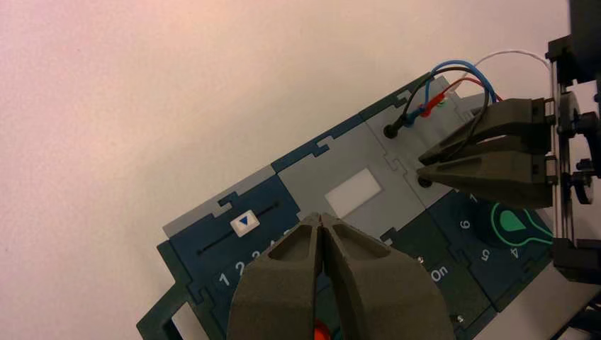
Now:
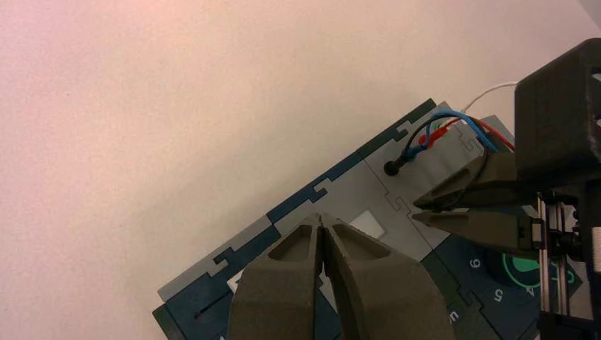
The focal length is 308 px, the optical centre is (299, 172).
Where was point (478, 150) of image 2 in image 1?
[471, 118]
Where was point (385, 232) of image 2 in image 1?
[382, 189]
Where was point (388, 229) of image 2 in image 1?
[384, 186]
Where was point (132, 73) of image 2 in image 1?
[143, 34]
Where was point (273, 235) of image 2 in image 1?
[276, 184]
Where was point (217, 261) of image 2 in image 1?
[221, 204]
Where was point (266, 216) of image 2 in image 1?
[270, 165]
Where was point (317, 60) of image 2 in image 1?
[322, 37]
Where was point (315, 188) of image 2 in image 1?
[318, 144]
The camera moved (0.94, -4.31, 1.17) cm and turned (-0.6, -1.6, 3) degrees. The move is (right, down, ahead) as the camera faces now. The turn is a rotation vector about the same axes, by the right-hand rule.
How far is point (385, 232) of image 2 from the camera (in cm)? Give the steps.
Same point in image 1: (382, 189)
Lens distortion: small
With the camera's turn undone = (382, 189) rotated by (0.6, 1.6, -3) degrees = (392, 181)
Parallax in y = 181 - 232 = -51 px
Pixels from centre = 181 - 172 = 9 px
Depth = (focal length · move down - pixels from centre · move ahead) / parallax = (308 · (-4.31) - 9 · 1.17) / (-51) = (-1327.48 - 10.53) / (-51) = -1338.01 / (-51) = 26.2 cm
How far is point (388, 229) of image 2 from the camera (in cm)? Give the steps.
Same point in image 1: (384, 186)
Lens distortion: small
With the camera's turn undone = (384, 186) rotated by (0.6, 1.6, -3) degrees = (394, 178)
Parallax in y = 178 - 229 = -51 px
Pixels from centre = 178 - 172 = 6 px
Depth = (focal length · move down - pixels from centre · move ahead) / parallax = (308 · (-4.31) - 6 · 1.17) / (-51) = (-1327.48 - 7.02) / (-51) = -1334.5 / (-51) = 26.2 cm
